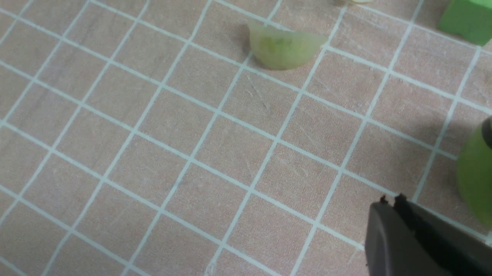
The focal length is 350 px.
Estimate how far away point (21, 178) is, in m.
0.256
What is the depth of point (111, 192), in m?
0.247
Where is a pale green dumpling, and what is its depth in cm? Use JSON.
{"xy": [284, 49], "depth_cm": 24.3}
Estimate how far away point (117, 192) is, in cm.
24.7
